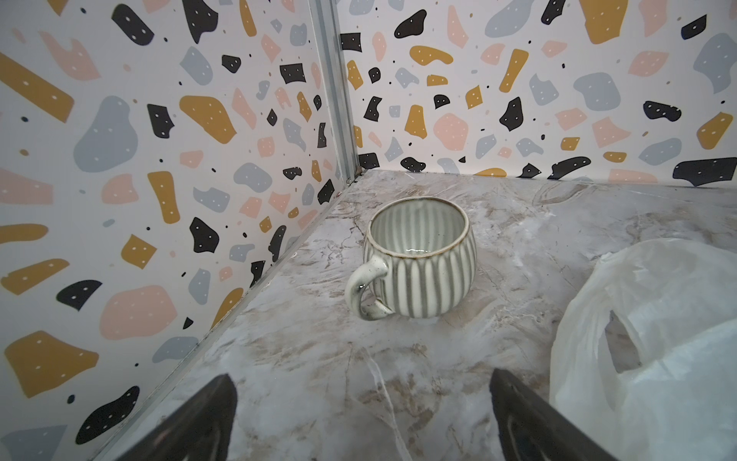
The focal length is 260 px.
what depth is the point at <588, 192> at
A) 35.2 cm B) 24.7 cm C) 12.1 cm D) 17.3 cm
A
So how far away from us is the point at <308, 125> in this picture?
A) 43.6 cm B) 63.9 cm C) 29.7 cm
A
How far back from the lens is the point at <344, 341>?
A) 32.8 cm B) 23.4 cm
B
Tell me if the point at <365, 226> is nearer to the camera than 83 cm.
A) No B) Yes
B
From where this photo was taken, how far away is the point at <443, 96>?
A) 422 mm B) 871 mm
A
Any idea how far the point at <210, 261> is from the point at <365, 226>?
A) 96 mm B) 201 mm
B
